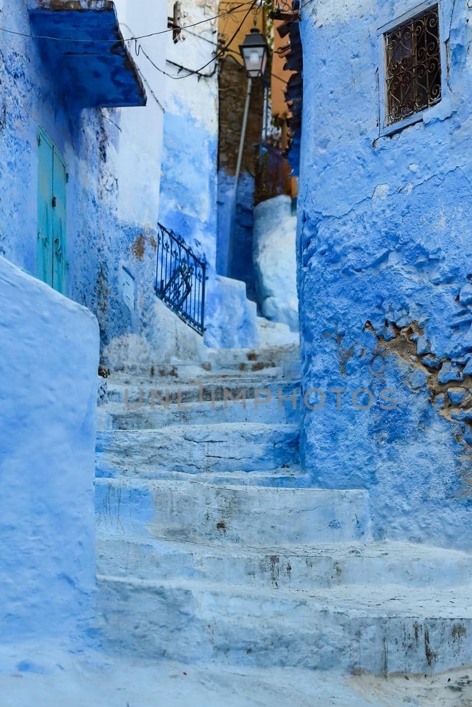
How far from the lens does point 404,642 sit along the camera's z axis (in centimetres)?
359

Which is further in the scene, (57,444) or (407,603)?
(407,603)

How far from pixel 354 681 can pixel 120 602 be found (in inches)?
39.5

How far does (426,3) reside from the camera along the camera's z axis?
5384 millimetres

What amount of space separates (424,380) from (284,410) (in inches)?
57.9

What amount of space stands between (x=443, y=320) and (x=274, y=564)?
5.94 ft

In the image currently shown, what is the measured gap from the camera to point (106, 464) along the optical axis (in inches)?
211

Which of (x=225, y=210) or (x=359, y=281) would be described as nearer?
(x=359, y=281)

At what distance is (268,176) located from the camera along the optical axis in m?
18.0

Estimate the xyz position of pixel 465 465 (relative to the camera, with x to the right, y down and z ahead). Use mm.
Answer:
(1269, 620, 4749)

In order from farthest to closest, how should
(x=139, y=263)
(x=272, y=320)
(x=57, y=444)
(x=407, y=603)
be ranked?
(x=272, y=320)
(x=139, y=263)
(x=407, y=603)
(x=57, y=444)

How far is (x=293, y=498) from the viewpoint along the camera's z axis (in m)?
4.86

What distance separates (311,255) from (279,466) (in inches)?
56.9

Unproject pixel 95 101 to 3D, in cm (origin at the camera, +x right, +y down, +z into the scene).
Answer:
(-133, -238, 840)

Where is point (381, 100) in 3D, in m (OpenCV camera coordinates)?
(0.93, -1.61, 5.58)

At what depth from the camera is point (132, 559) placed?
383 cm

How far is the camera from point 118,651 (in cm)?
328

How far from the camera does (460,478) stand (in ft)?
15.6

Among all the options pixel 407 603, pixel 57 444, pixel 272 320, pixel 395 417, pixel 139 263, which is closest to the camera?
pixel 57 444

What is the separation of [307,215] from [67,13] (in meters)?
2.67

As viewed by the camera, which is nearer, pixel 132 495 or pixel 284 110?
pixel 132 495

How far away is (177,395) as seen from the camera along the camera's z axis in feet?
22.2

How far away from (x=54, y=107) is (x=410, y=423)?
14.7 feet
